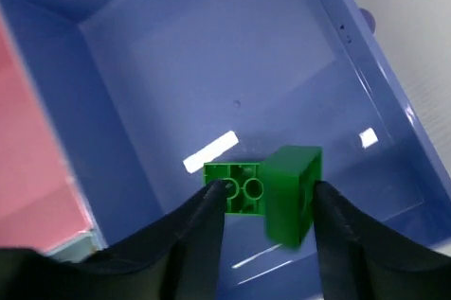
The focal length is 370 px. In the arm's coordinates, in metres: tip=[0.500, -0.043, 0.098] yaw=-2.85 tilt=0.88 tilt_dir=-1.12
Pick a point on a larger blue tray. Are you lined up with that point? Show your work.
Larger blue tray: at (206, 35)
Where the gripper would land, going straight down: (267, 188)
Gap right in the image ≈ -0.062 m
Gap up in the image ≈ 0.092 m
Image right, in the arm's axes = (cos(yaw), sin(yaw)) = (cos(-2.85), sin(-2.85)) = (-0.958, -0.287)
Image up, in the arm's axes = (-sin(yaw), cos(yaw)) = (0.287, -0.958)
Move = gap right · image right + gap up · image up = -0.062 · (-0.958, -0.287) + 0.092 · (0.287, -0.958) = (0.086, -0.070) m
Target = tip + move = (0.500, -0.043) + (0.086, -0.070) = (0.586, -0.113) m
Length of the move = √(0.086² + (-0.070)²) = 0.111 m
Lined up (within 0.02 m)? 0.111 ≥ 0.02, so no
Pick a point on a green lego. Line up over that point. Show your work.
Green lego: at (290, 185)
Where the gripper would land, going straight down: (267, 188)
Gap right in the image ≈ 0.010 m
Gap up in the image ≈ 0.002 m
Image right, in the arm's axes = (cos(yaw), sin(yaw)) = (cos(-2.85), sin(-2.85)) = (-0.958, -0.287)
Image up, in the arm's axes = (-sin(yaw), cos(yaw)) = (0.287, -0.958)
Move = gap right · image right + gap up · image up = 0.010 · (-0.958, -0.287) + 0.002 · (0.287, -0.958) = (-0.009, -0.005) m
Target = tip + move = (0.500, -0.043) + (-0.009, -0.005) = (0.491, -0.048) m
Length of the move = √((-0.009)² + (-0.005)²) = 0.010 m
Lined up already (within 0.02 m)? 0.010 < 0.02, so yes
